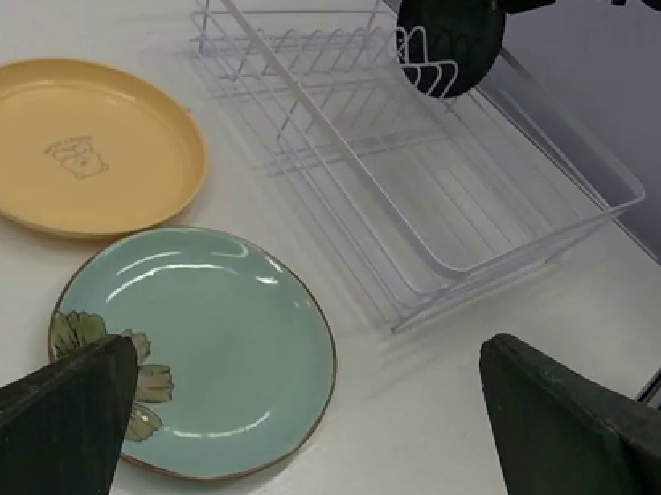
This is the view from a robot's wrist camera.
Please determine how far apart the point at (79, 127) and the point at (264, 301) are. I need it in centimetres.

The distance is about 22.0 cm.

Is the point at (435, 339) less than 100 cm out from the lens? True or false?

True.

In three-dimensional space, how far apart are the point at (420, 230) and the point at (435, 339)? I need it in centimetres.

The distance is about 12.7 cm.

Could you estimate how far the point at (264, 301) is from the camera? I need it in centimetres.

49.9 cm from the camera.

